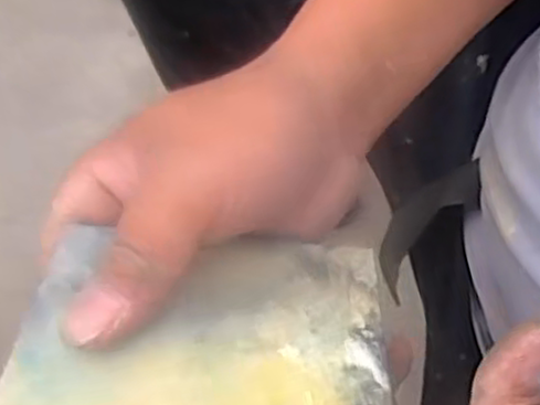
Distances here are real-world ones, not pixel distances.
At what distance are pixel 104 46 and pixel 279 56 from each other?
757 millimetres

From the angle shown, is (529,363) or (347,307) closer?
(529,363)

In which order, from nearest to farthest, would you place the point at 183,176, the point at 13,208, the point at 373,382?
the point at 183,176, the point at 373,382, the point at 13,208

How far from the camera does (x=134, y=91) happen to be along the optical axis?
1.014 metres

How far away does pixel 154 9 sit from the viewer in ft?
1.782

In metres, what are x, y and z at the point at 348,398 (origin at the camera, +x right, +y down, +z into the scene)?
(0.026, 0.066, 0.268)

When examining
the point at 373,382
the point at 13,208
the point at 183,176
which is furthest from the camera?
the point at 13,208

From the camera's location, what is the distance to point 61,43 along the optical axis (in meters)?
1.004

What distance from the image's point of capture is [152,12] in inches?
21.56

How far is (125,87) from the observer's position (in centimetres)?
101.2

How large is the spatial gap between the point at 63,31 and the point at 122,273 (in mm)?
822

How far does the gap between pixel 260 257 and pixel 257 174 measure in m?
0.041

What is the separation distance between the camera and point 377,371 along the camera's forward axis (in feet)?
0.902

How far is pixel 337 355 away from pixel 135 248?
8.0cm

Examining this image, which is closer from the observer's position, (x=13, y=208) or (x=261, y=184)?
(x=261, y=184)

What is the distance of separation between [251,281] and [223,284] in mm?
10

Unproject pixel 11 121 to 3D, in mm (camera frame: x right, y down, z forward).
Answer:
(-314, -98, 985)

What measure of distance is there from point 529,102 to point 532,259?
7.5cm

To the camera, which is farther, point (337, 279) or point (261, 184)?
point (337, 279)

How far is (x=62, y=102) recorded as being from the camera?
3.280ft

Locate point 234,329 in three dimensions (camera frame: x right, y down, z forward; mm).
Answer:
(-12, 43, 269)

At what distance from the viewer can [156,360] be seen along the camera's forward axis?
0.256 metres

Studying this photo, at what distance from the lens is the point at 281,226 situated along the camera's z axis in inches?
11.20
